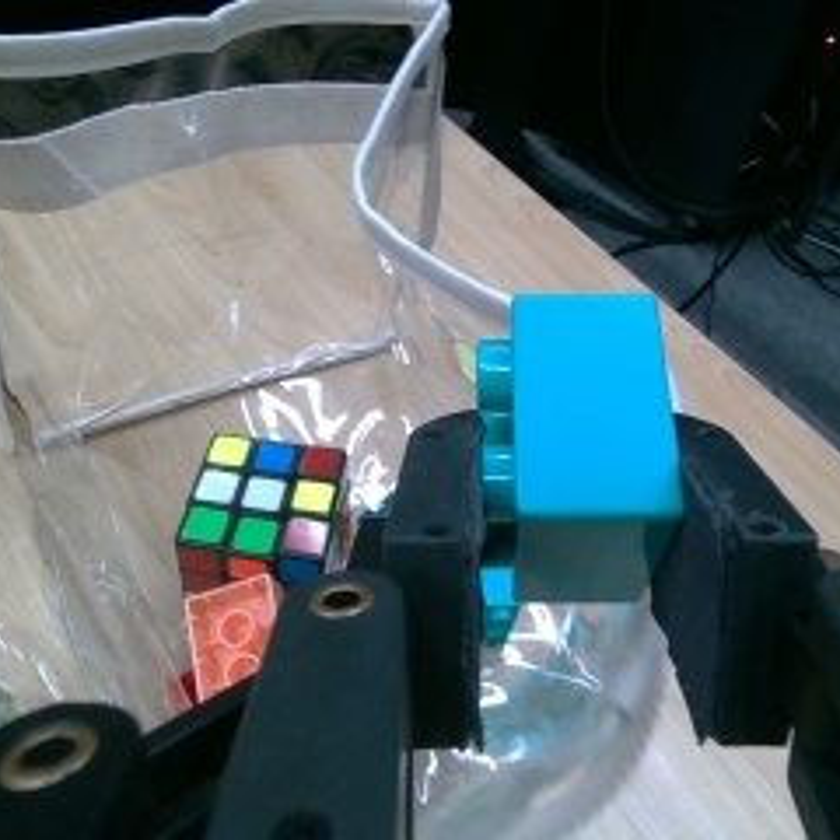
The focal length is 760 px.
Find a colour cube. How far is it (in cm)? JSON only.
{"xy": [267, 505], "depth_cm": 29.3}
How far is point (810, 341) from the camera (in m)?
1.655
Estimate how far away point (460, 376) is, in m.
0.442
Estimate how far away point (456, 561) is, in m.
0.073
